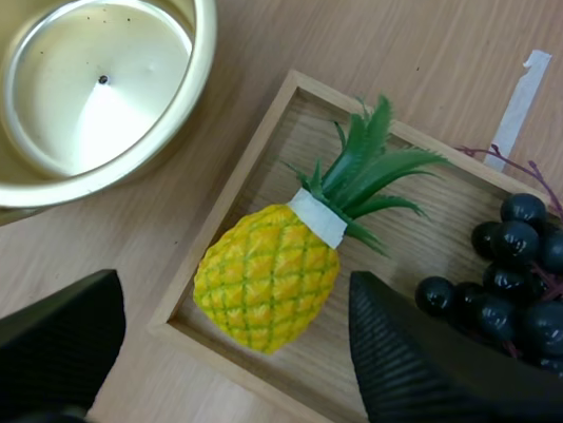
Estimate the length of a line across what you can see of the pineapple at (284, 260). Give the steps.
True size ≈ 11.3 cm
Edge pixels: (218, 325), (400, 150)
Size in the image = √((400 - 218)² + (325 - 150)²) = 252 px
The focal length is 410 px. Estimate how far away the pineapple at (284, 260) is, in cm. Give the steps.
Distance from the camera = focal length · true size / size in the image = 410 · 11.3 / 252 = 18.4 cm
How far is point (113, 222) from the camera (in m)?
0.245
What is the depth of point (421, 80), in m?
0.254
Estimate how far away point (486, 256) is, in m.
0.214
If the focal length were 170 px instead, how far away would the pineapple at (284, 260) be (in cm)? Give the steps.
Distance from the camera = focal length · true size / size in the image = 170 · 11.3 / 252 = 7.6 cm
